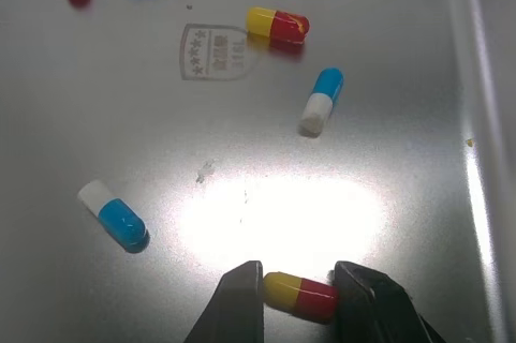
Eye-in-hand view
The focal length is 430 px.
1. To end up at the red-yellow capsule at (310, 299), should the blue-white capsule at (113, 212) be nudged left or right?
right
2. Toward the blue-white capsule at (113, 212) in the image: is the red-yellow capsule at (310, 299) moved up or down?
up
